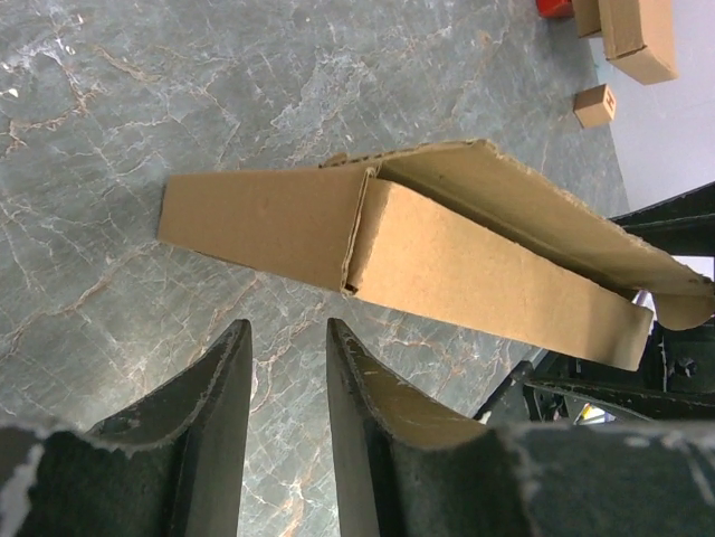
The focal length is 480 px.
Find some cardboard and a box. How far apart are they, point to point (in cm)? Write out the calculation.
Cardboard: at (593, 106), depth ≈ 51.8 cm
Box: at (432, 229), depth ≈ 12.6 cm
Difference across the image ≈ 33.3 cm
Depth difference = 51.8 - 12.6 = 39.2 cm
Total distance = √(difference across the image² + depth difference²) = √(33.3² + 39.2²) = 51.4 cm
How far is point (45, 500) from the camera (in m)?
0.033
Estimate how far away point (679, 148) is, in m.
0.580
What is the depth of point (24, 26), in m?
0.193
